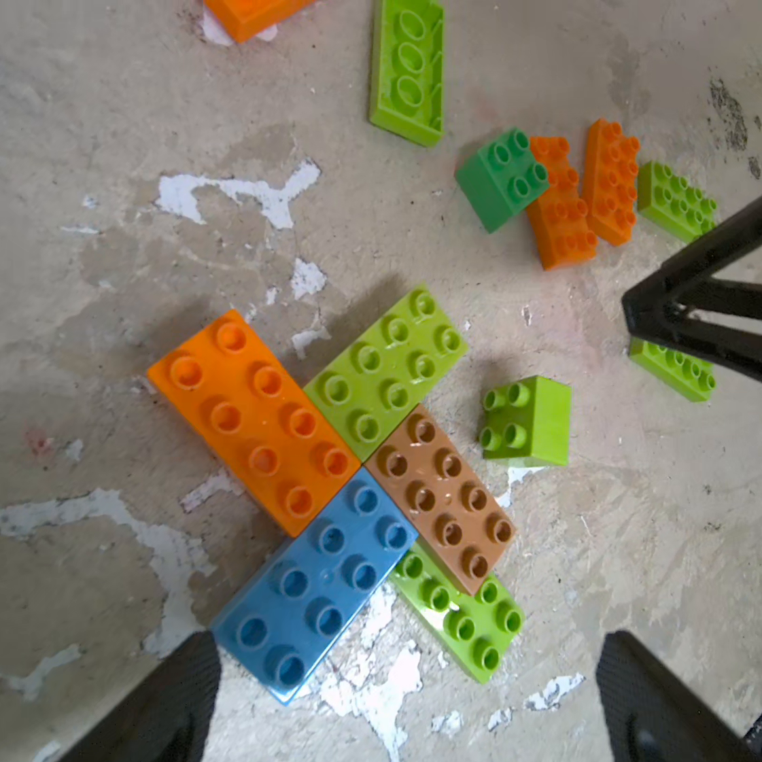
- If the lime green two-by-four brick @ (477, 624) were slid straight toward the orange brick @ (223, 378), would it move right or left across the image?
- left
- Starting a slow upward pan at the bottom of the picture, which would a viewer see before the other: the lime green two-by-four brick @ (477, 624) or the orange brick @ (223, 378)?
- the lime green two-by-four brick
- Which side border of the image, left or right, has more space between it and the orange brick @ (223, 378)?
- right
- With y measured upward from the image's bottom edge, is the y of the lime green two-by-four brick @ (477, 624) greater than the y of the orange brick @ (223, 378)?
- no
